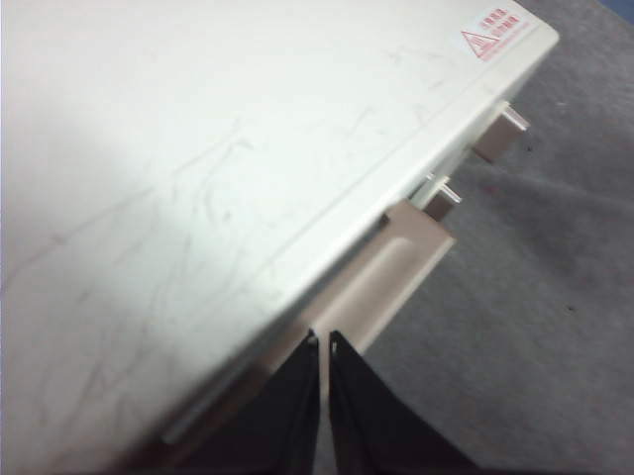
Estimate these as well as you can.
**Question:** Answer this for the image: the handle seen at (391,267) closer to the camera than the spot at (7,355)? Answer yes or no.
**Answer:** no

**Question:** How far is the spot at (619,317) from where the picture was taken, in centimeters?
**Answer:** 41.6 centimeters

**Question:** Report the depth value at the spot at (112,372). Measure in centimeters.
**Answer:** 11.5 centimeters

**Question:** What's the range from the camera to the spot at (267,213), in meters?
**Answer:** 0.146 meters

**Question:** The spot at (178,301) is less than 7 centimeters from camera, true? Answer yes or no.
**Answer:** no

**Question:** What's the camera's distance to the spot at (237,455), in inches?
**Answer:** 2.7 inches

